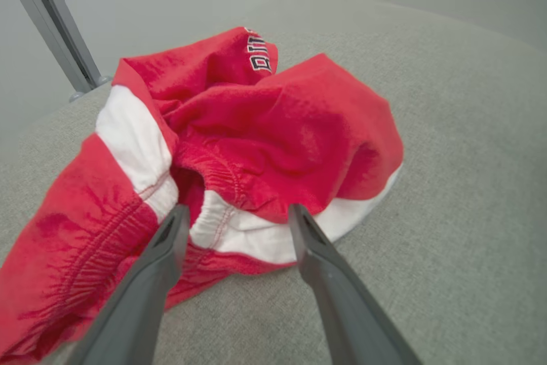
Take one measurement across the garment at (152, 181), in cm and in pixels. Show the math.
True span ≈ 17.2 cm
Edge pixels: (21, 232), (379, 96)
Apparent span = √((379 - 21)² + (232 - 96)²) = 383 px
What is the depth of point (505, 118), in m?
0.22
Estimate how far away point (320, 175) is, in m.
0.12
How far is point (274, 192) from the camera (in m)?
0.12
